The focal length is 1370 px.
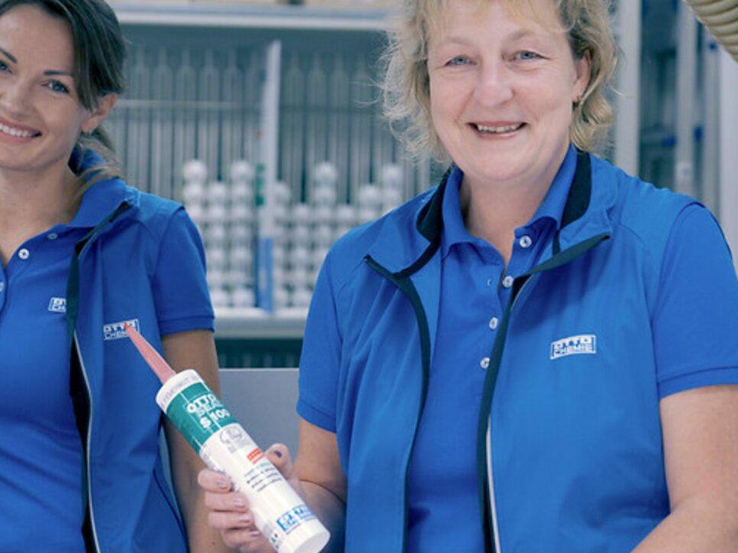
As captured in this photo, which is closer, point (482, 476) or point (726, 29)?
point (482, 476)

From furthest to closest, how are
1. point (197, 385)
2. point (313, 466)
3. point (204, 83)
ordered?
point (204, 83) → point (313, 466) → point (197, 385)

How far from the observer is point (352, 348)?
1.29m

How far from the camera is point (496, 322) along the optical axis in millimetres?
1212

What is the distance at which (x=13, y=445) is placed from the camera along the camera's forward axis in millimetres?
1405

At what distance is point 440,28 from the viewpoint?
4.13ft

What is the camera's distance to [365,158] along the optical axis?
3.54m

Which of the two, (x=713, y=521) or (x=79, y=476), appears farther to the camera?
(x=79, y=476)

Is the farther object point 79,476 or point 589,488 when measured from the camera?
point 79,476

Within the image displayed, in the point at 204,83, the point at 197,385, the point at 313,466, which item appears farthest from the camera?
the point at 204,83

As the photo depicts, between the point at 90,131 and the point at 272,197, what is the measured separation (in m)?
1.65

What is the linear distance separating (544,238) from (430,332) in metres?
0.13

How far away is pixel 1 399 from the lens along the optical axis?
1396 millimetres

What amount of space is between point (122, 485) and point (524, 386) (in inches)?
19.2

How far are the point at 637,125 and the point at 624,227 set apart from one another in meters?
2.36

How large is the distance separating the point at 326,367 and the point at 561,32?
38 cm

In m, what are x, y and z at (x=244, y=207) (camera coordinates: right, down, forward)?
(-0.30, -0.17, 3.25)

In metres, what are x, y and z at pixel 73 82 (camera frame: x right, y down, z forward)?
(-0.33, -0.22, 1.50)

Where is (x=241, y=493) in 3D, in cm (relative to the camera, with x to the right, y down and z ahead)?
(-10, 17, 105)

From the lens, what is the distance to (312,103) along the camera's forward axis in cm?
352

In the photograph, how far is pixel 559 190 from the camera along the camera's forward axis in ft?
4.12

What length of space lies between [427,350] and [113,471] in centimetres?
41

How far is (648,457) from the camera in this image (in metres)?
1.15
